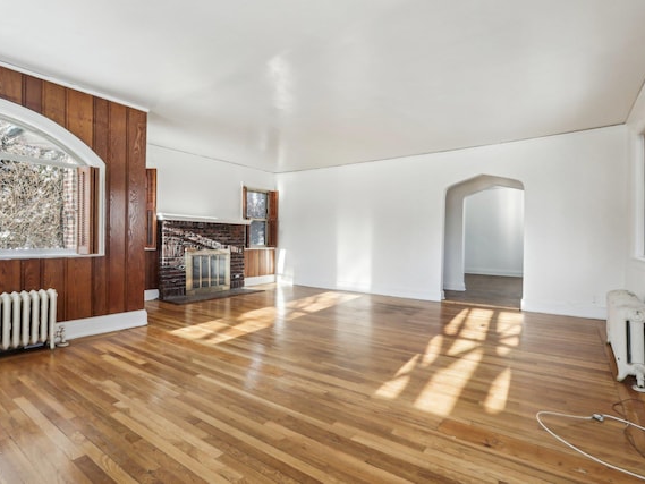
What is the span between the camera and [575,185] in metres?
5.28

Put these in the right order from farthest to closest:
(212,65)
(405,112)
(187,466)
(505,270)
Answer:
(505,270)
(405,112)
(212,65)
(187,466)

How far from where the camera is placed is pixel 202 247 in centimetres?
695

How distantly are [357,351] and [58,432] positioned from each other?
2388 millimetres

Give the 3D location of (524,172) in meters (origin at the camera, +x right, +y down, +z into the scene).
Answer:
(3.22, -1.10, 5.71)

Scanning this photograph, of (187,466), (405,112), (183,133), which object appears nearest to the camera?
(187,466)

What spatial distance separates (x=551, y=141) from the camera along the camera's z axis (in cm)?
545

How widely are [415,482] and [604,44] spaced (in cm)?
356

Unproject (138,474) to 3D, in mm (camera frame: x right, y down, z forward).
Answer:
(-858, 1086, 1707)

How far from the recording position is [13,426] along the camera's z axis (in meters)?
2.16

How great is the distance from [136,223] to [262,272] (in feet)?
14.1

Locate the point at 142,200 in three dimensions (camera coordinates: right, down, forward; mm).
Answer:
(-2266, -529, 4591)

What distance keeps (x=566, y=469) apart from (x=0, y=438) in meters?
2.99

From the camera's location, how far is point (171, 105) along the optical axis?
180 inches

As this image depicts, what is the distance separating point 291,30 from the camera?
2.84 m

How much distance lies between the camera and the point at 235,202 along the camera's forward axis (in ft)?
26.1

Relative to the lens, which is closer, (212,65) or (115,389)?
(115,389)

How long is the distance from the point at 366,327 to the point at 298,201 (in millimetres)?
4584

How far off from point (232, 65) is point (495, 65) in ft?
8.07

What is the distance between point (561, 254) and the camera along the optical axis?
5.38 metres

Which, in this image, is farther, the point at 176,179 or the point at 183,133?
the point at 176,179

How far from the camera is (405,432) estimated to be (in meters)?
2.09

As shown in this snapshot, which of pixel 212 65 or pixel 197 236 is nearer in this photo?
pixel 212 65
